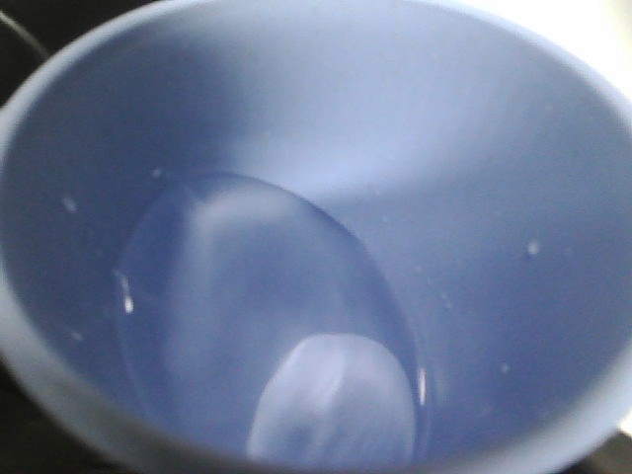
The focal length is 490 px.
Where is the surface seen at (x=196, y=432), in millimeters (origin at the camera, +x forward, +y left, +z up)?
(70, 17, -30)

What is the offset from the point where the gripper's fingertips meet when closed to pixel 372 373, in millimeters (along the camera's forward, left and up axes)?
(-20, -9, 3)

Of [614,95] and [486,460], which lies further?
[614,95]

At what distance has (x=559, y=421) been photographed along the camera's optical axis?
77 mm

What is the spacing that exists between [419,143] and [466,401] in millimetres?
76

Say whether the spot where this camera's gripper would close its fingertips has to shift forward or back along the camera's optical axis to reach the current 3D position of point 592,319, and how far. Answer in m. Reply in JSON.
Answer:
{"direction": "back", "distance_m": 0.019}

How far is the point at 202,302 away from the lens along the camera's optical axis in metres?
0.129

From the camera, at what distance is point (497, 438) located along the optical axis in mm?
87

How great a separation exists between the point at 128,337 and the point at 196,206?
4.4 cm

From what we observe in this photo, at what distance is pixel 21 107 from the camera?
9.6 cm

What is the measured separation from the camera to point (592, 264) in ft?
0.349

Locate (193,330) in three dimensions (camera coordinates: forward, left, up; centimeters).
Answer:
(12.4, 3.1, -2.7)

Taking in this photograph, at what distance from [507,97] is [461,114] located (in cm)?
1.3

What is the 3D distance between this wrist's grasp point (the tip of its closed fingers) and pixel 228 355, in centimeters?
2.5

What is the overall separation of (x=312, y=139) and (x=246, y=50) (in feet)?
0.118

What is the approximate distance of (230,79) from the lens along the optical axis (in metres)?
0.139

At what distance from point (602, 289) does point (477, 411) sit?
37 mm

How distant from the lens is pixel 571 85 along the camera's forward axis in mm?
131

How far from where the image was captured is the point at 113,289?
0.117 meters

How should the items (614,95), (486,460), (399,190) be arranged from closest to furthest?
(486,460) < (614,95) < (399,190)

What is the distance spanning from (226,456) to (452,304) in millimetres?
86

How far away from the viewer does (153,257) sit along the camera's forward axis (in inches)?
5.14

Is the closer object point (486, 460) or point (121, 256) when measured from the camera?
point (486, 460)

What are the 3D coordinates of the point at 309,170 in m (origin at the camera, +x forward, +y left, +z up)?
(0.161, 0.001, 0.018)

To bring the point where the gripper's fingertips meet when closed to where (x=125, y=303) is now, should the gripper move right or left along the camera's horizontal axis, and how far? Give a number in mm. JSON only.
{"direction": "left", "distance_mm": 48}

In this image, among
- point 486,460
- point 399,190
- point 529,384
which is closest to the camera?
point 486,460
